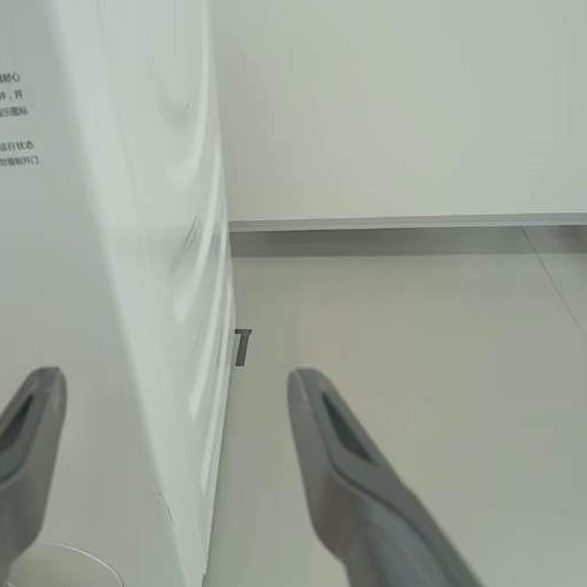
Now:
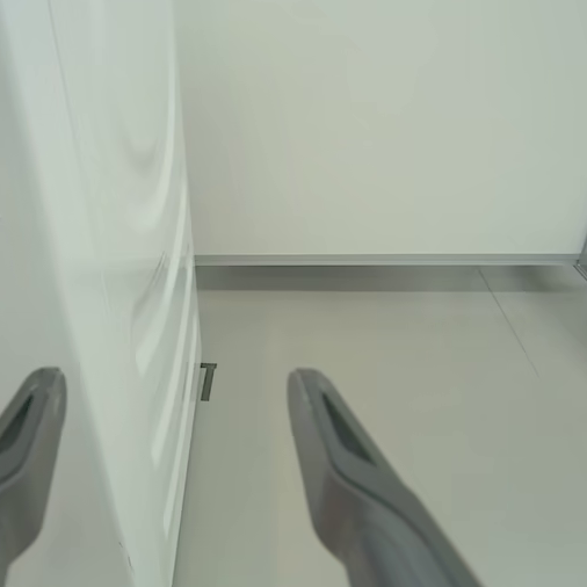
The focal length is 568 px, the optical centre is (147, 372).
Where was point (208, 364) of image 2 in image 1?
[242, 330]
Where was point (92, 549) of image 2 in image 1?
[131, 501]
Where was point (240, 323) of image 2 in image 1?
[275, 289]
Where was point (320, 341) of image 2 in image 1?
[357, 306]
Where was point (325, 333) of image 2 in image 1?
[362, 298]
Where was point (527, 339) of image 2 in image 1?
[573, 301]
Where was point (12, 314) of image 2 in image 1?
[52, 261]
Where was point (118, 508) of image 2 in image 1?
[157, 460]
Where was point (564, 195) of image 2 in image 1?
out of view
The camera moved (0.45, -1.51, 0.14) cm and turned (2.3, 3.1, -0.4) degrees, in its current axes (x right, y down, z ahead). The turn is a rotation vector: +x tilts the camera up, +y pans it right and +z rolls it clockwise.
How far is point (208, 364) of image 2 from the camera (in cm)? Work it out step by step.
Match in image 1: (242, 330)
Lens distortion: small
Corrected for the turn = (242, 330) rotated by (-2.3, -3.1, 0.4) degrees = (211, 354)
Shift in y = 354 − 364 = -10 px
Pixels from centre = 354 − 372 = -18 px
Depth = (focal length × move down − pixels from centre × move ahead) ÷ shift = (568 × (-1.51) − (-18) × 0.14) ÷ (-10) = (-857.68 − (-2.52)) ÷ (-10) = -855.16 ÷ (-10) = 85.5 cm
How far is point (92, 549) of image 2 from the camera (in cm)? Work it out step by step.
Match in image 1: (131, 501)
Lens distortion: small
Corrected for the turn = (131, 501) rotated by (-2.3, -3.1, 0.4) degrees = (99, 525)
Shift in y = 525 − 549 = -24 px
Pixels from centre = 525 − 372 = 153 px
Depth = (focal length × move down − pixels from centre × move ahead) ÷ shift = (568 × (-1.51) − 153 × 0.14) ÷ (-24) = (-857.68 − 21.42) ÷ (-24) = -879.1 ÷ (-24) = 36.6 cm
